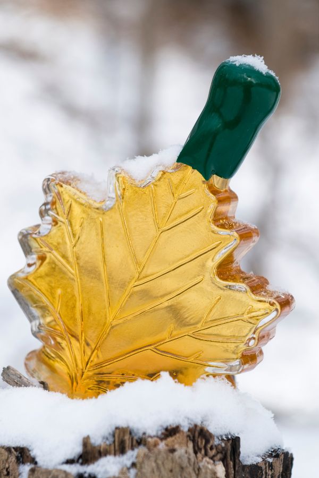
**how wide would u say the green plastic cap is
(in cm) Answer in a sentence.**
A grasp on the green plastic cap requires a jaw opening of about 2.5 centimeters.

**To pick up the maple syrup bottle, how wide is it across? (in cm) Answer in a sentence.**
The maple syrup bottle is approximately 11.7 centimeters in width.

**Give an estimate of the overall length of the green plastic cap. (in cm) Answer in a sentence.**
In the real world, the longest dimension of the green plastic cap is about 5.3 centimeters.

